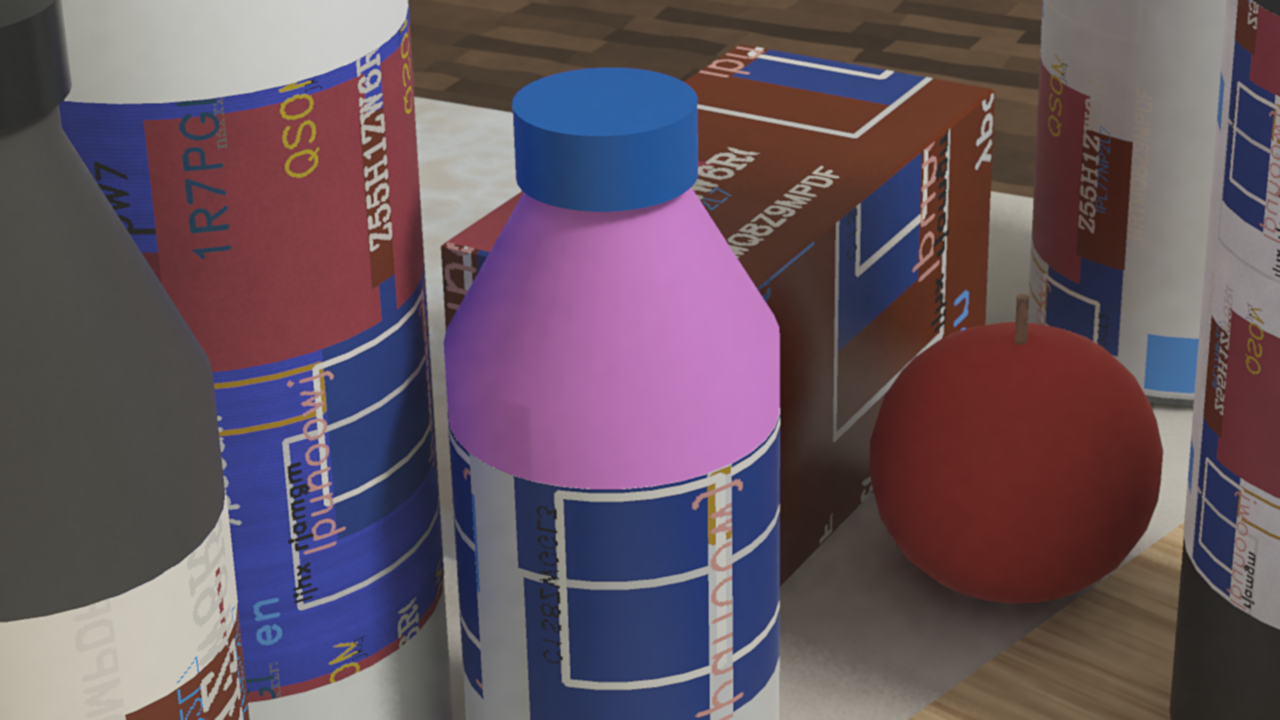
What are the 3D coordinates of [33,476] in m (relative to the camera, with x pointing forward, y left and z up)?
(0.345, 0.077, -0.015)

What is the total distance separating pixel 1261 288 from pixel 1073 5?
0.546 feet

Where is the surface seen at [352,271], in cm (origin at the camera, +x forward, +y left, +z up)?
(43.8, 4.7, 1.4)

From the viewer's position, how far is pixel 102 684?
361 mm

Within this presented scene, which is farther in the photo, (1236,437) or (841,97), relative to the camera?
(841,97)

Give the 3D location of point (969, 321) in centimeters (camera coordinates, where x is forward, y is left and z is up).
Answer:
(63.0, -7.7, 0.9)

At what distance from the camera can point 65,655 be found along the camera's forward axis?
35.7 centimetres

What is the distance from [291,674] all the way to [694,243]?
102mm

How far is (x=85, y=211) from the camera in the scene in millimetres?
352

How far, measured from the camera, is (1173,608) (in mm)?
555

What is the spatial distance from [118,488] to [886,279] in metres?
0.261

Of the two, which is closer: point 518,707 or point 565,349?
point 565,349

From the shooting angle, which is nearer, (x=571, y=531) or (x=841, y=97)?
(x=571, y=531)

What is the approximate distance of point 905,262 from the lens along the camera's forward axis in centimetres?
58.8

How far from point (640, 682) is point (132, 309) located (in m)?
0.134

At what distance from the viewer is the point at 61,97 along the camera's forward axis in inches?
13.63

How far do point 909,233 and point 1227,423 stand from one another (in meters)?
0.129

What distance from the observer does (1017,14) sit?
3517mm

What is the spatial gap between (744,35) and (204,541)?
123.48 inches

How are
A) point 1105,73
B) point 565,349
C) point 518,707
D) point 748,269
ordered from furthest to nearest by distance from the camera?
point 1105,73, point 748,269, point 518,707, point 565,349

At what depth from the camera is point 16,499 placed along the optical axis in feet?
1.131

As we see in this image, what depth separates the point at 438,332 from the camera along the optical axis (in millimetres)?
677

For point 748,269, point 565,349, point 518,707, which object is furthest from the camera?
point 748,269
